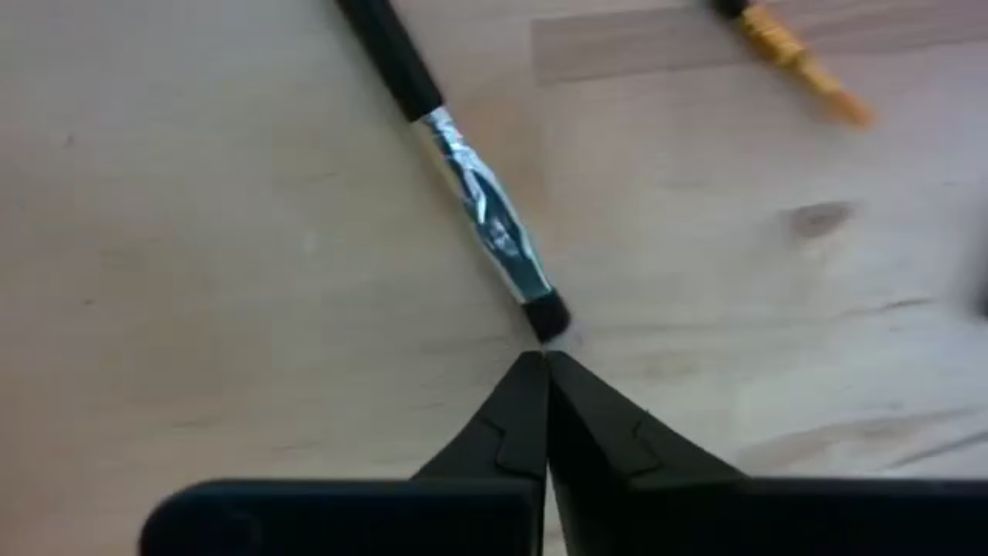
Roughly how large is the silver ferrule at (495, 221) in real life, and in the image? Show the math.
Actual span ≈ 4.1 cm
Endpoints: (431, 111), (539, 296)
Apparent span = √((539 - 431)² + (296 - 111)²) = 214 px
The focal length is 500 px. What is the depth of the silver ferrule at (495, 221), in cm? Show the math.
Depth = focal length × actual span / apparent span = 500 × 4.1 / 214 = 9.6 cm
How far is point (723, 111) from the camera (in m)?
0.103
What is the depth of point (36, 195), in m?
0.081
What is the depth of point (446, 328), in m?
0.104
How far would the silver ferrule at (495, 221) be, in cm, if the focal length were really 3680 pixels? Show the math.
Depth = focal length × actual span / apparent span = 3680 × 4.1 / 214 = 70.5 cm
